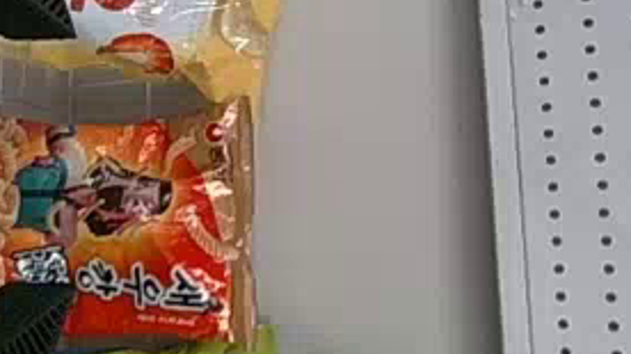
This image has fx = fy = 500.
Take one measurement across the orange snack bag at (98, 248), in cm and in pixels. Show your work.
Actual size ≈ 14.2 cm
Endpoints: (98, 126), (98, 336)
Apparent size = 336 − 126 = 210 px
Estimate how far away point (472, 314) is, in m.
0.322
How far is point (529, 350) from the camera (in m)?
0.290
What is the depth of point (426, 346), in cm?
33.0
